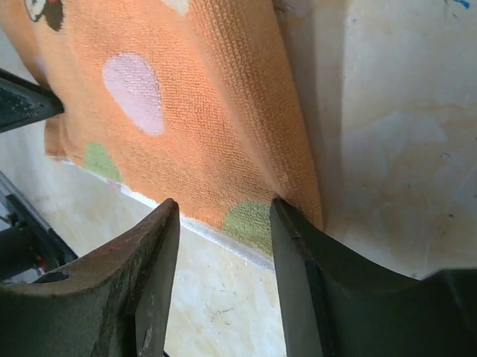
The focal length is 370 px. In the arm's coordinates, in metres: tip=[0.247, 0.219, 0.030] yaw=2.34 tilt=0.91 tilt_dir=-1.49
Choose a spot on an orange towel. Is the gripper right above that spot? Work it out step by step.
Orange towel: at (143, 33)
Spot straight below the gripper: (246, 197)
Error right in the picture ≈ -0.059 m
Error up in the picture ≈ 0.066 m
Picture right, in the arm's axes = (cos(yaw), sin(yaw)) = (cos(2.34), sin(2.34)) = (-0.696, 0.718)
Picture up, in the arm's axes = (-sin(yaw), cos(yaw)) = (-0.718, -0.696)
Move = error right × picture right + error up × picture up = -0.059 × (-0.696, 0.718) + 0.066 × (-0.718, -0.696) = (-0.006, -0.088) m
Goal = tip + move = (0.247, 0.219) + (-0.006, -0.088) = (0.241, 0.131) m
Distance to move = √((-0.006)² + (-0.088)²) = 0.088 m
Lined up (within 0.02 m)? 0.088 ≥ 0.02, so no
